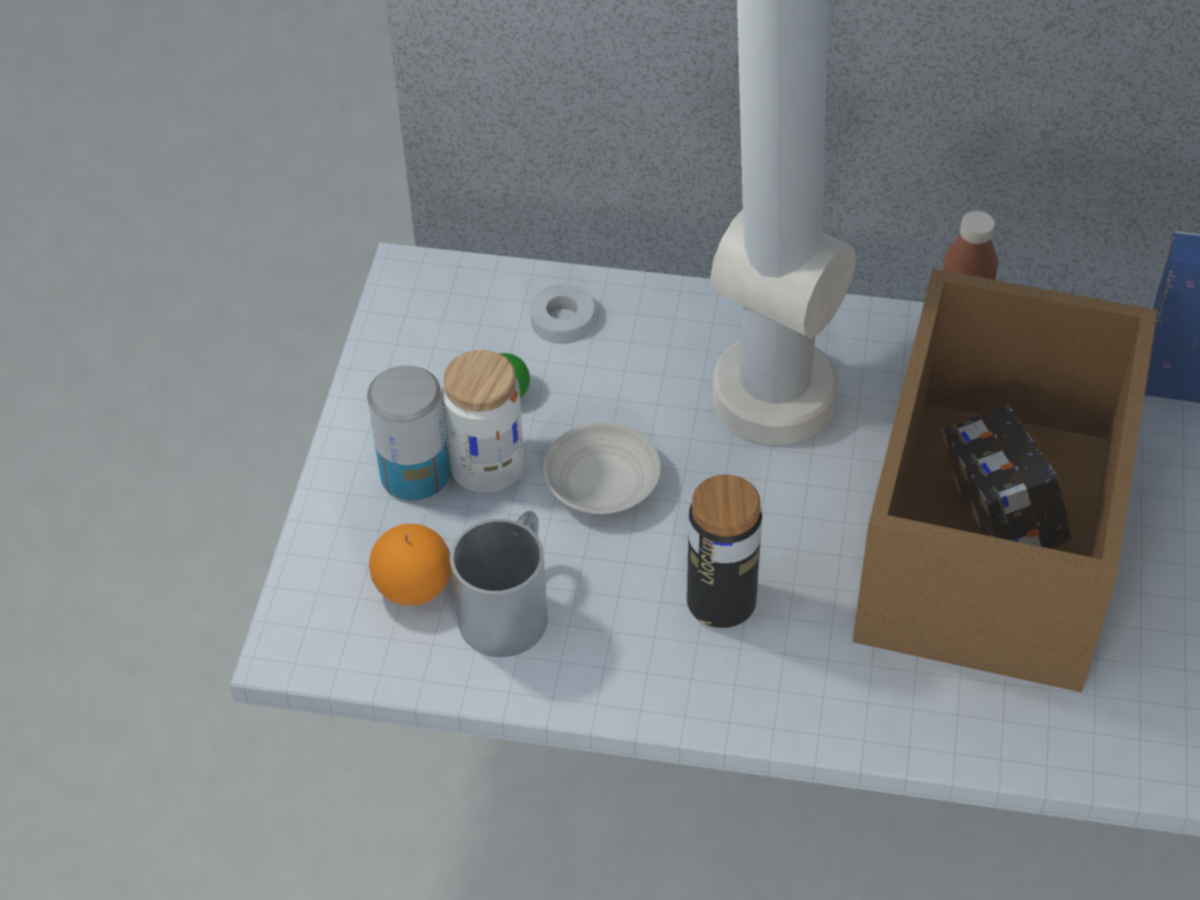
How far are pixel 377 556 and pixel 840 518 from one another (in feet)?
1.397

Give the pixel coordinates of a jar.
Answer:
[483, 421]

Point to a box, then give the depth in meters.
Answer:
(1007,480), 1.772 meters

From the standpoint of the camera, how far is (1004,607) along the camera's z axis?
170.0 cm

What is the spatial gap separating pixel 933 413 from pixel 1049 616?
321 mm

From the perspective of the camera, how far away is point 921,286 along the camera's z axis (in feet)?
7.385

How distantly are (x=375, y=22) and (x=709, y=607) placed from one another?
184.3 centimetres

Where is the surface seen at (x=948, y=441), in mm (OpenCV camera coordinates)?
(313, -8, 1844)

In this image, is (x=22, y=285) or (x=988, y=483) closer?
(x=988, y=483)

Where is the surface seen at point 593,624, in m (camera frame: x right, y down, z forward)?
(-0.006, 0.154, 1.814)

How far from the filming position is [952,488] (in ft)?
6.234

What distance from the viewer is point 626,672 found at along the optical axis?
1.781 metres

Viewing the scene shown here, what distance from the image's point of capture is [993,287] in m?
1.832

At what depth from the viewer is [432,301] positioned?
2068 millimetres

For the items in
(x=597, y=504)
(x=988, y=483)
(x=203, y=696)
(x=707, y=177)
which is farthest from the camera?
(x=203, y=696)

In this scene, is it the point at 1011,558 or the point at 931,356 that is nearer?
the point at 1011,558

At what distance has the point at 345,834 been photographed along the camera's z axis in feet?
7.900

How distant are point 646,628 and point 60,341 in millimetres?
1406

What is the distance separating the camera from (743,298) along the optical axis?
182.8 centimetres
